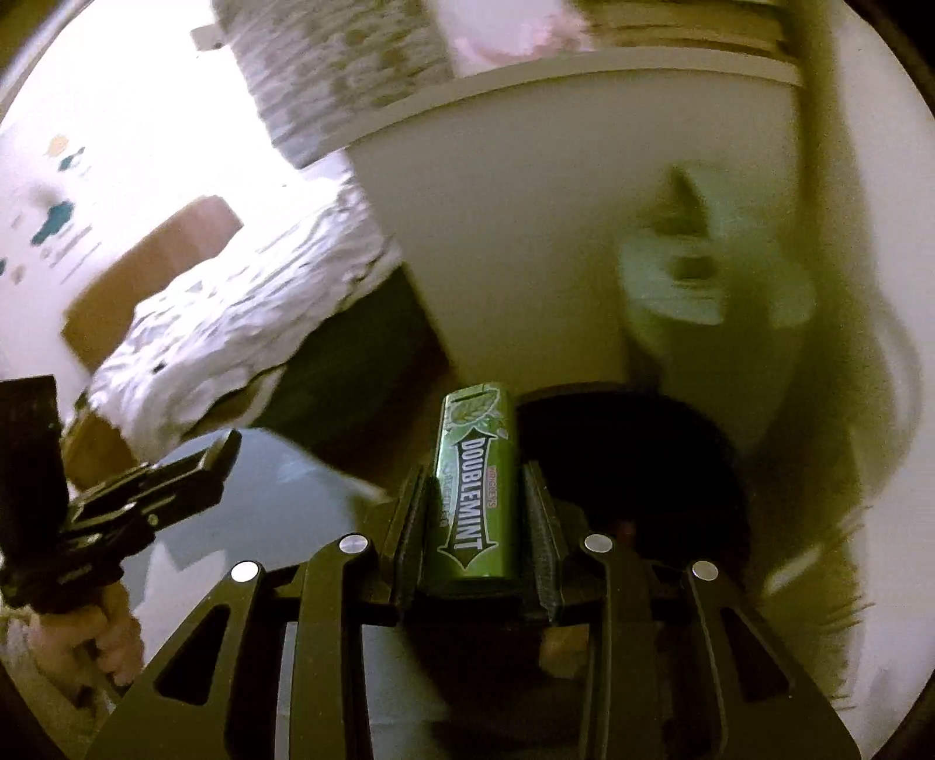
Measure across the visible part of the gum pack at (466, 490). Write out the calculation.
Physical size ≈ 2.6 cm
Edge pixels: (434, 490), (517, 492)
Apparent size = sqrt((517 - 434)^2 + (492 - 490)^2) = 83 px
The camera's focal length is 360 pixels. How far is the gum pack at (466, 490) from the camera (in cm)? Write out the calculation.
Depth = focal length * physical size / apparent size = 360 * 2.6 / 83 = 11.3 cm
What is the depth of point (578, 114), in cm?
27.8
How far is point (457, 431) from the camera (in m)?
0.13
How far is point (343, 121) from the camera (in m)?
1.40
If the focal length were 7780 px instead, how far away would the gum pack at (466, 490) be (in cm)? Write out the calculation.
Depth = focal length * physical size / apparent size = 7780 * 2.6 / 83 = 243.7 cm
